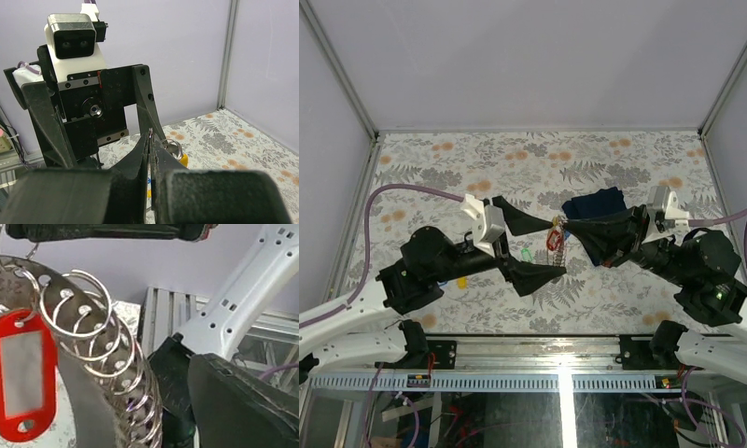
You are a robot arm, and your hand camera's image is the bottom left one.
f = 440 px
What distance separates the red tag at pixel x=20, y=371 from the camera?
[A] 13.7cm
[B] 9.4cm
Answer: A
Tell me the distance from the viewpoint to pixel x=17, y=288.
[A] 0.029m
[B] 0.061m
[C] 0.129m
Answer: C
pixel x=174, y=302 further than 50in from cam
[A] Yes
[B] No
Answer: B
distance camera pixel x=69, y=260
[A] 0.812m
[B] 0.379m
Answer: A
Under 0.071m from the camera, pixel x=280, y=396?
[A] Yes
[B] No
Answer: B
